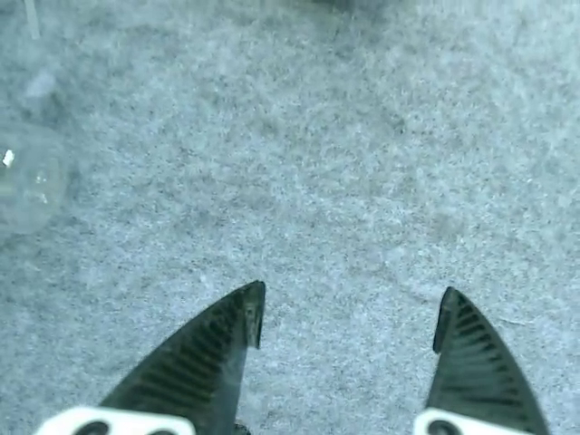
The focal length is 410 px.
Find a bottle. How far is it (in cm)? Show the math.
Pixel: (33, 158)
Edges: (33, 125), (33, 231)
Size in pixels = 231 − 125 = 106 px
Real size ≈ 4.7 cm
Depth = focal length × real size / size in pixels = 410 × 4.7 / 106 = 18.2 cm
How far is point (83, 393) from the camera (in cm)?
19.8
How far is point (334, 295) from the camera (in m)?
0.20
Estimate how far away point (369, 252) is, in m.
0.20
